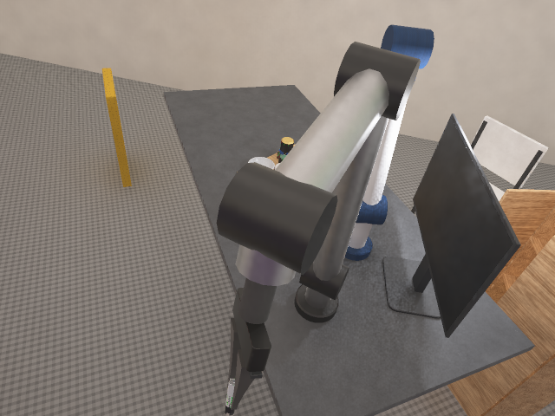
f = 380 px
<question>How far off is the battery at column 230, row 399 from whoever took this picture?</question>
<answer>0.55 m</answer>
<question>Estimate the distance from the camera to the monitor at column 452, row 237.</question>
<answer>0.98 m</answer>
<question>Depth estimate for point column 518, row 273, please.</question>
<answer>1.86 m</answer>
